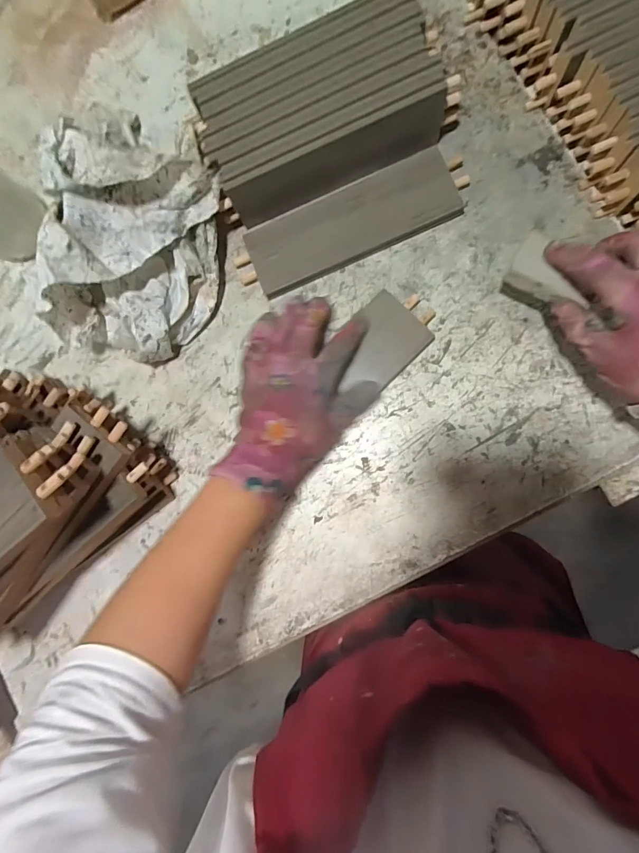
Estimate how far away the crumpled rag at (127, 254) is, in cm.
37.1
